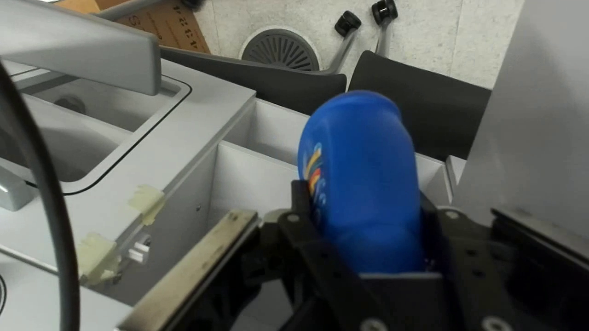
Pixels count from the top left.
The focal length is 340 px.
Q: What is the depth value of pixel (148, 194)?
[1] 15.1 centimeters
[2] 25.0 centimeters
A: 2
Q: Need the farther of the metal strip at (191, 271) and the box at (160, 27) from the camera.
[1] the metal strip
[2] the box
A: 2
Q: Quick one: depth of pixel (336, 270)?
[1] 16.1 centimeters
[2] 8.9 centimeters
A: 2
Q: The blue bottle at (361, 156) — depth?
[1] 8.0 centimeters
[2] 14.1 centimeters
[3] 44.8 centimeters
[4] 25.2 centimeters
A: 2
